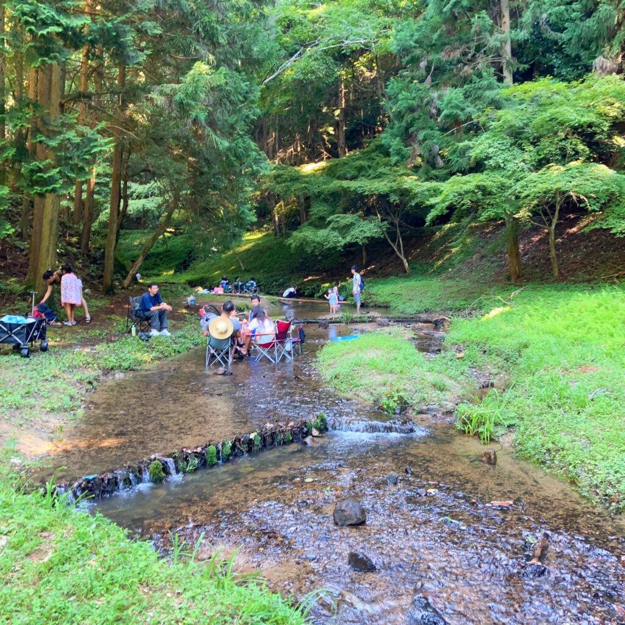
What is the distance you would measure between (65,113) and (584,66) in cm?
1769

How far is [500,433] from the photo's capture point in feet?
19.2

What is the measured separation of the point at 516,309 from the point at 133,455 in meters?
9.98

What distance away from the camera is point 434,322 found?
13.8 metres

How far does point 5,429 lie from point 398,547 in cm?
442

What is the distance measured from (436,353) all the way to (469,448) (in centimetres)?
450

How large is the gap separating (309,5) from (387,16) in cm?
433

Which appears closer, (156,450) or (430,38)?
(156,450)

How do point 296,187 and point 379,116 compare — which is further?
point 379,116

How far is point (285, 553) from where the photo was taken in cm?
358

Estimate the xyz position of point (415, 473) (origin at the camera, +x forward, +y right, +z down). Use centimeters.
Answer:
(494, 109, 171)

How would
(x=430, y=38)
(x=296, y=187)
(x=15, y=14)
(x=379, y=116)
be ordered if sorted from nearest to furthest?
(x=15, y=14) < (x=430, y=38) < (x=296, y=187) < (x=379, y=116)

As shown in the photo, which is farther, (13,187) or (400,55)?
(400,55)

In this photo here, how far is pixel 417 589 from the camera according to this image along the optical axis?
3.22 m

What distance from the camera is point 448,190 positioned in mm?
13211

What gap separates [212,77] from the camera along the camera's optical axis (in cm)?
1039

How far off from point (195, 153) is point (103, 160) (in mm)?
5162

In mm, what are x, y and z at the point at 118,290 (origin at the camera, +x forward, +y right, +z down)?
(16641, -6958, -776)

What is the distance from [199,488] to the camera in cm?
465

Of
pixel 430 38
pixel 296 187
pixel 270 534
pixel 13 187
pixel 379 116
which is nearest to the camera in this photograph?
pixel 270 534

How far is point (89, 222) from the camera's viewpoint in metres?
17.5

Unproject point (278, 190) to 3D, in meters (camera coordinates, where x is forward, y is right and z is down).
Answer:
(23.06, -1.68, -6.04)

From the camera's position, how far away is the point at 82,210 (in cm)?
2092
